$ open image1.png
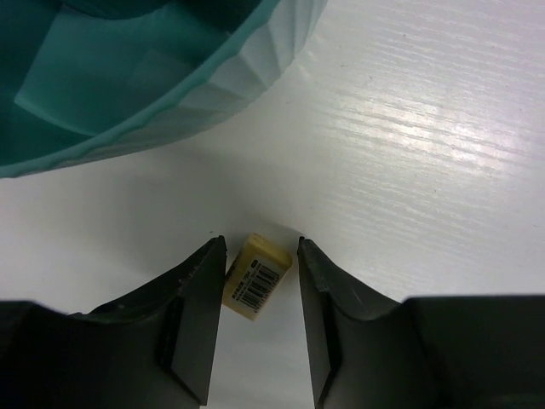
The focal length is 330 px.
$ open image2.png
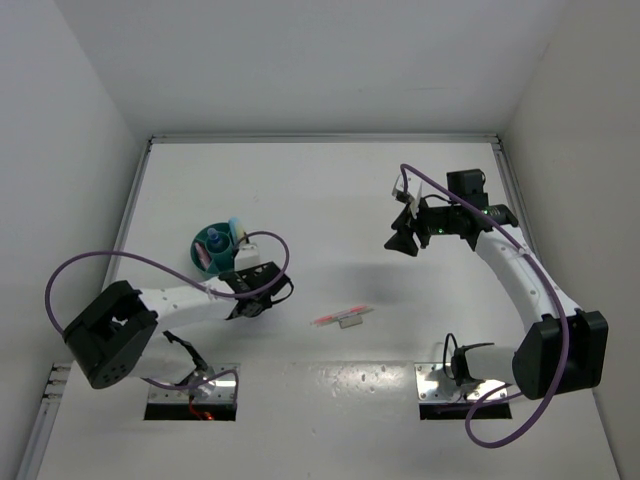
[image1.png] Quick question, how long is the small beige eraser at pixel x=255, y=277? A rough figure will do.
3 cm

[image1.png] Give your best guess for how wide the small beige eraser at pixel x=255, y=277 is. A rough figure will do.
2 cm

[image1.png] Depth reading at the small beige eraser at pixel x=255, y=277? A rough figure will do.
14 cm

